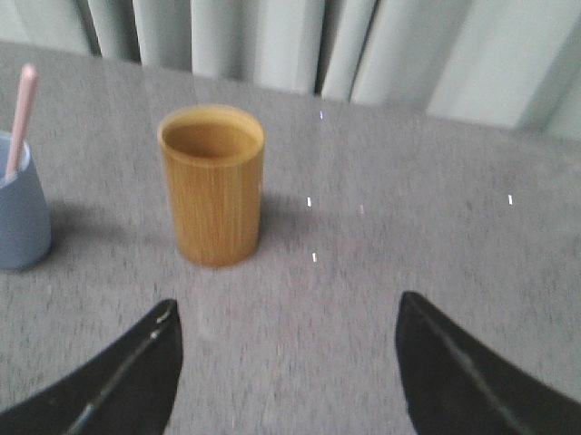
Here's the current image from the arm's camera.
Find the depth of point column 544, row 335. ~391 mm.
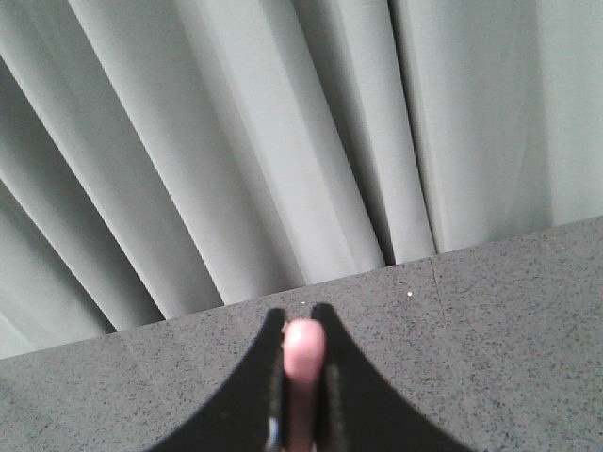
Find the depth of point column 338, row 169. ~436 mm.
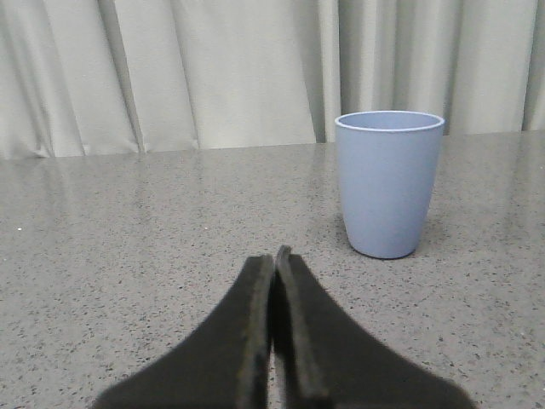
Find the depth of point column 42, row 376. ~227 mm.
